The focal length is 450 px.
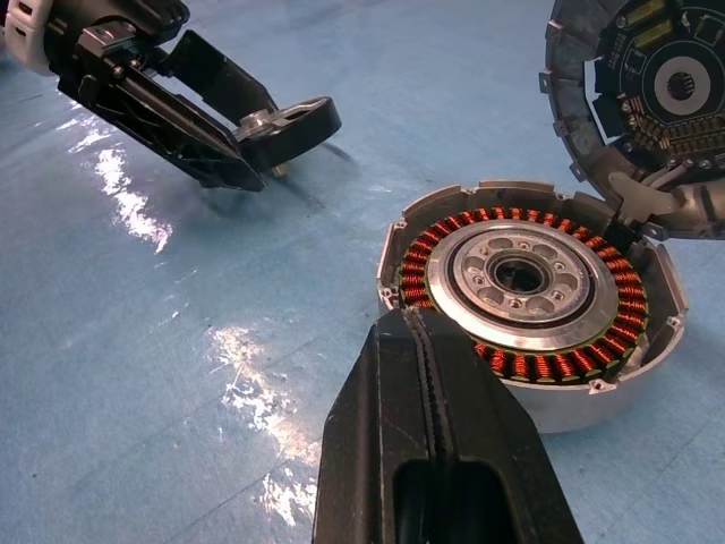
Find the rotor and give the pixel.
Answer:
(289, 119)

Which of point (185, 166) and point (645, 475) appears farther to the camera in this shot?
point (185, 166)

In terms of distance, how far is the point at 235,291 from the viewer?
0.193 metres

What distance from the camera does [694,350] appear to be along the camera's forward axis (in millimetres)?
156

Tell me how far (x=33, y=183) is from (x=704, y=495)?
35.1 centimetres

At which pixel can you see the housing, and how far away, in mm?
(522, 278), 153 mm

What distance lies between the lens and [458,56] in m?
0.358

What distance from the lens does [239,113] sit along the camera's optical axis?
10.44 inches

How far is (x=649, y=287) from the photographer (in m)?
0.146

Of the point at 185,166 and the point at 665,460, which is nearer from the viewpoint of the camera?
the point at 665,460

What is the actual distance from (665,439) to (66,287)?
24.2cm

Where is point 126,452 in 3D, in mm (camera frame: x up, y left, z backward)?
(-59, 76, -145)

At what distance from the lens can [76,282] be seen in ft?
0.671

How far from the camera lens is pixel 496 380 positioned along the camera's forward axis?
7.4 cm

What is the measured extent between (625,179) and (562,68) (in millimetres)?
43

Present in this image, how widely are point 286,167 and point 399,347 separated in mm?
200

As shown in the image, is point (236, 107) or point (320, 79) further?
point (320, 79)

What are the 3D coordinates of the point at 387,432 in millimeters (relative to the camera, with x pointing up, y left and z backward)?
(-22, -4, -63)

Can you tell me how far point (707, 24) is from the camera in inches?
4.31
